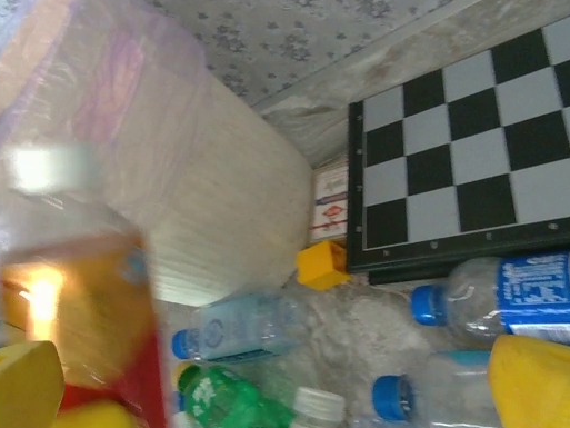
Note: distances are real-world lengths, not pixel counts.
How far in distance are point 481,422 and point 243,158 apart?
0.26 metres

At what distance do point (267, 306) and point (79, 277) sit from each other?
10.54 inches

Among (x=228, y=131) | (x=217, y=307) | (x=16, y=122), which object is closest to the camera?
(x=16, y=122)

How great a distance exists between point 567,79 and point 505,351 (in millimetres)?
299

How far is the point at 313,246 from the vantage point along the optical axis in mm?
443

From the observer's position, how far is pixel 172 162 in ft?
1.00

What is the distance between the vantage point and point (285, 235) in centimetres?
43.3

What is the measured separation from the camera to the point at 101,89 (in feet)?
0.91

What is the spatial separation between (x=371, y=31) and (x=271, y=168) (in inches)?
9.57

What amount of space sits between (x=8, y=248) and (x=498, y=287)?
320mm

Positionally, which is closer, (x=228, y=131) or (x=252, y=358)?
(x=228, y=131)

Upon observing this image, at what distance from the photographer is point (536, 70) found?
0.33 metres

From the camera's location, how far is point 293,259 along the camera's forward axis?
0.45 metres

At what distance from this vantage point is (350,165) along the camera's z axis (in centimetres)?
41.6

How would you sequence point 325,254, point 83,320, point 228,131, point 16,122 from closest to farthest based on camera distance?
point 83,320 < point 16,122 < point 228,131 < point 325,254

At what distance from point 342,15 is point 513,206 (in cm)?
32.3

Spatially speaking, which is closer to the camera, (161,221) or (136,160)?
(136,160)

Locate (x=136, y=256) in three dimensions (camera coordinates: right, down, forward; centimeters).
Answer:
(-5.7, 1.6, 16.4)

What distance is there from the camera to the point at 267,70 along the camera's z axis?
59.9 centimetres

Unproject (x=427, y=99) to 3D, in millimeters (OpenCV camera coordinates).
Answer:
(126, -102, 385)

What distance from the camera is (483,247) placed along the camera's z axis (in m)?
0.31

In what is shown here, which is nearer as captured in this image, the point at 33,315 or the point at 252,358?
the point at 33,315

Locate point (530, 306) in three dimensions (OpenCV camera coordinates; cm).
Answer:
(14.5, 5.4, 26.1)
